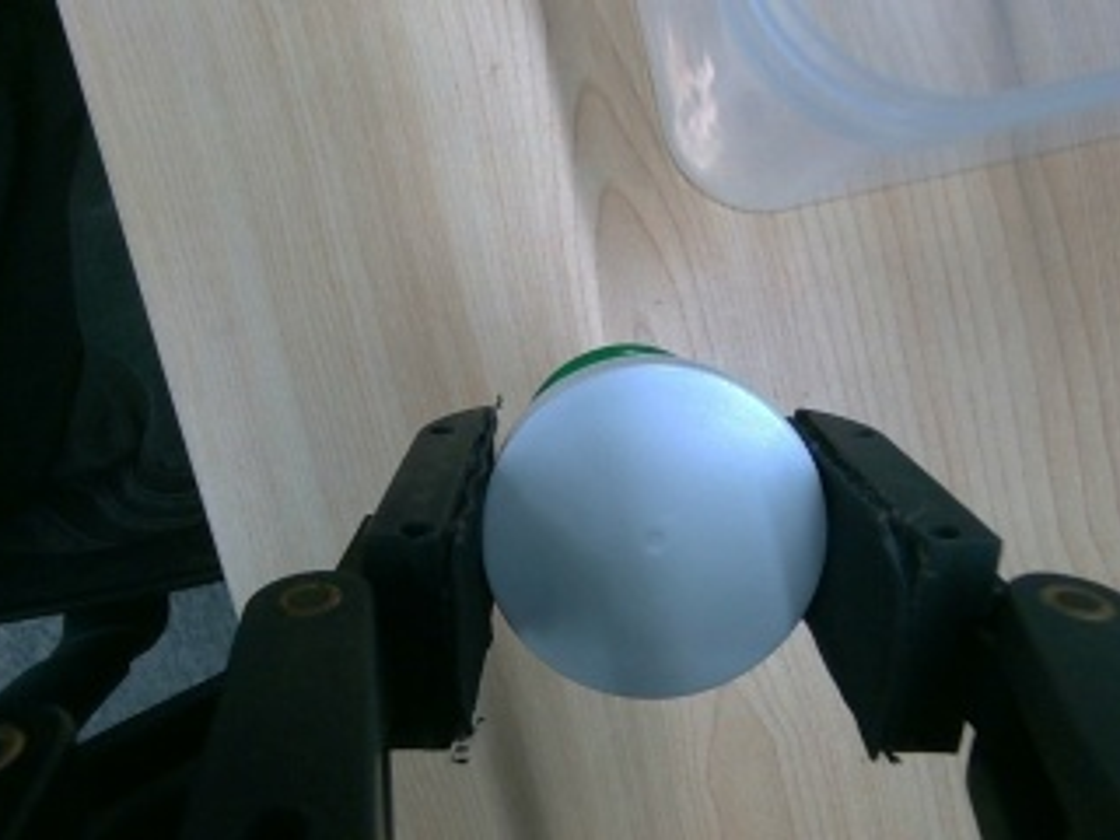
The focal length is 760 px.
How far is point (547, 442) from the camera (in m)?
0.083
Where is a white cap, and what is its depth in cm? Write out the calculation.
Pixel: (649, 530)
Endpoints: (654, 355), (654, 698)
Span in the image = 698 - 355 = 343 px
Real span ~ 3.9 cm
Distance from the camera = focal length * real span / span in the image = 760 * 3.9 / 343 = 8.6 cm
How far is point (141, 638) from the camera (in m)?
0.461
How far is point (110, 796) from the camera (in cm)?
6.2
